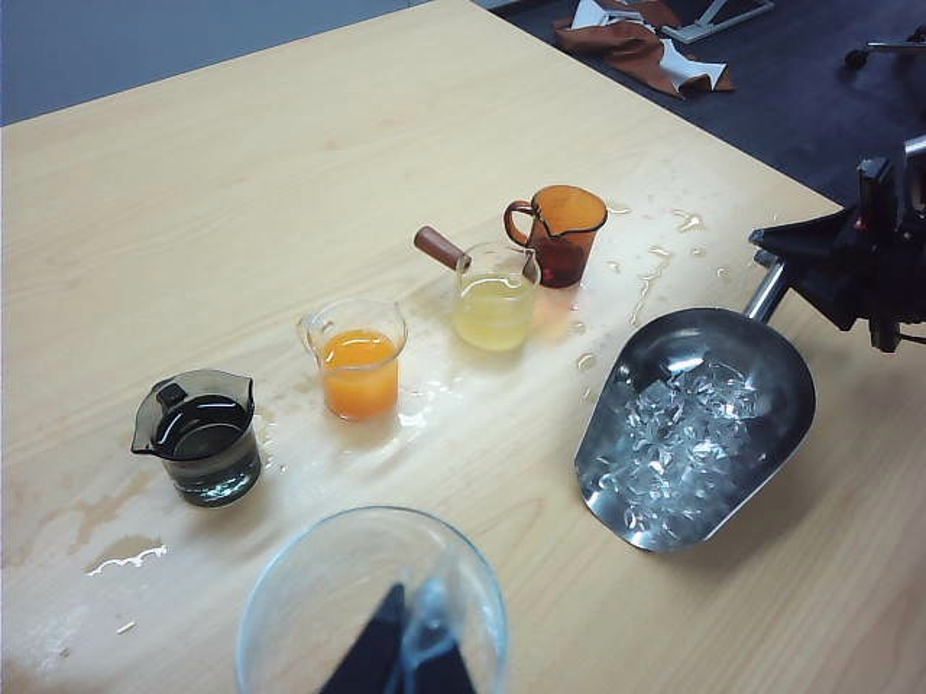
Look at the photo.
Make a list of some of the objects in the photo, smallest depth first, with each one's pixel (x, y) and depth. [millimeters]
- clear glass bowl: [313, 600]; 356 mm
- gray glass pitcher: [198, 422]; 361 mm
- orange juice glass pitcher: [356, 344]; 423 mm
- orange juice glass pitcher: [567, 219]; 518 mm
- brown and white cloth: [624, 33]; 2314 mm

